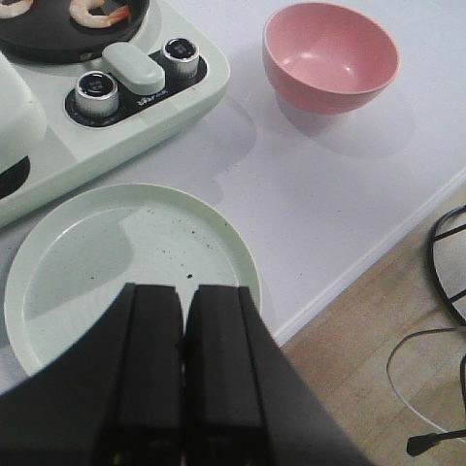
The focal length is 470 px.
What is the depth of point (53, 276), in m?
0.36
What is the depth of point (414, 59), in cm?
56.4
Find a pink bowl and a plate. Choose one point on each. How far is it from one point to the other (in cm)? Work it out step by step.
Pink bowl: at (332, 58), depth ≈ 52.4 cm
Plate: at (116, 235), depth ≈ 39.0 cm
Difference across the image ≈ 28.7 cm
Depth difference = 52.4 - 39.0 = 13.4 cm
Total distance = sqrt(difference across the image^2 + depth difference^2) = sqrt(28.7^2 + 13.4^2) = 31.7 cm
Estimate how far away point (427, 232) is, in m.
1.40
